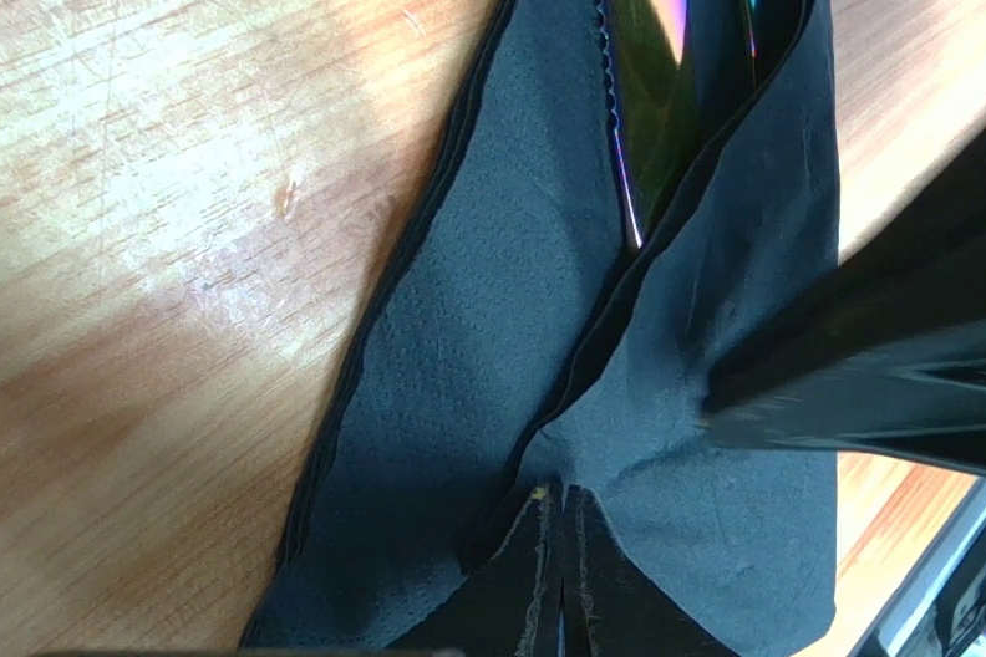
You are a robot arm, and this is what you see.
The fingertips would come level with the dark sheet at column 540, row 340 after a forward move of 14 millimetres.
